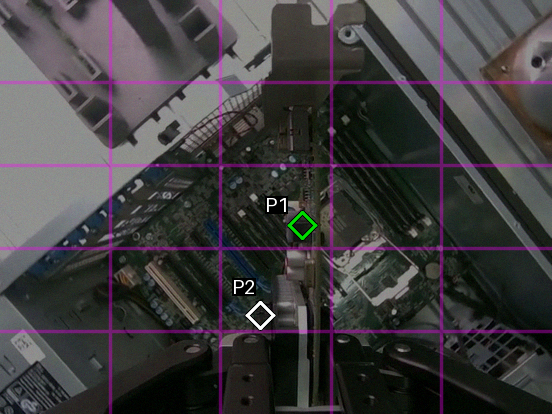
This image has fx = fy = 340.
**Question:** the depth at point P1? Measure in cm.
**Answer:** 13.3

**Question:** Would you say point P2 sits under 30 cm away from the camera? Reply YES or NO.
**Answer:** YES

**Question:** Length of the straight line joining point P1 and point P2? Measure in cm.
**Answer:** 4.0

